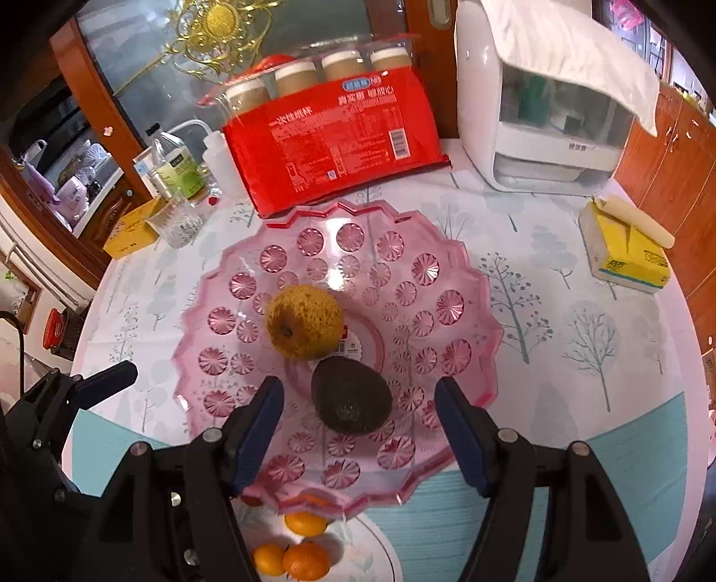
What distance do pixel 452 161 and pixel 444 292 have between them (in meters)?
0.279

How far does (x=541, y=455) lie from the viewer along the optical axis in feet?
0.203

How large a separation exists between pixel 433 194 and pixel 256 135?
9.78 inches

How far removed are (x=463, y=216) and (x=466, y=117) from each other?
0.536 feet

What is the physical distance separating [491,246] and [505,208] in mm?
78

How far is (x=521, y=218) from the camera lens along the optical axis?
0.991 feet

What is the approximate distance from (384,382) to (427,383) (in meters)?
0.039

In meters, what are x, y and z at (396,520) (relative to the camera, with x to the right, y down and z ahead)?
(0.032, 0.179, 0.178)

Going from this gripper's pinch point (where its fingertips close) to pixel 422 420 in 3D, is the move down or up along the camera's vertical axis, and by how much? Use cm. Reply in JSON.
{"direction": "down", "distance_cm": 4.6}

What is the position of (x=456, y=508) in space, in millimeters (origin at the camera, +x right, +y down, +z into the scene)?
(82, 169, 174)

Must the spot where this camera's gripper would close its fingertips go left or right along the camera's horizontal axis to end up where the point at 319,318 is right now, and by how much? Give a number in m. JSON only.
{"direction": "left", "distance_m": 0.033}

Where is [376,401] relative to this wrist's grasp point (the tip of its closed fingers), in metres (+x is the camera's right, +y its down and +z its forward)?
(0.011, 0.027, 0.049)

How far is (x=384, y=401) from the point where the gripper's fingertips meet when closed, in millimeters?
60

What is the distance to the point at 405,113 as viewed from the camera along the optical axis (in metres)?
0.290

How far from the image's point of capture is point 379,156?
32.4 cm

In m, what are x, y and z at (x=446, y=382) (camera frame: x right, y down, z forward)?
(0.035, 0.030, 0.104)

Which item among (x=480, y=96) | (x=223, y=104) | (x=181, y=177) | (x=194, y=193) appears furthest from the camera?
(x=194, y=193)

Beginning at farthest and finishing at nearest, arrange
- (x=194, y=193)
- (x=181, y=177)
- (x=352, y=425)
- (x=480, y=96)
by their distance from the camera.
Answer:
(x=194, y=193) > (x=181, y=177) > (x=480, y=96) > (x=352, y=425)

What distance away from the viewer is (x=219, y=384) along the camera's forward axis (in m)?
0.221

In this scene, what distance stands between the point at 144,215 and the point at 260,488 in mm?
562

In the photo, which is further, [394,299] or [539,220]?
[539,220]

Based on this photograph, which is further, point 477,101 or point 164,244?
point 164,244

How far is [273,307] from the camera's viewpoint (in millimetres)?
223

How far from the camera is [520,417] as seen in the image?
20.0 cm

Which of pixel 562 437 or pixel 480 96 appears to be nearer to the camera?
pixel 562 437

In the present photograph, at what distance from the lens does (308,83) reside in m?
0.256

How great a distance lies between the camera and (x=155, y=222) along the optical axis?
338 millimetres
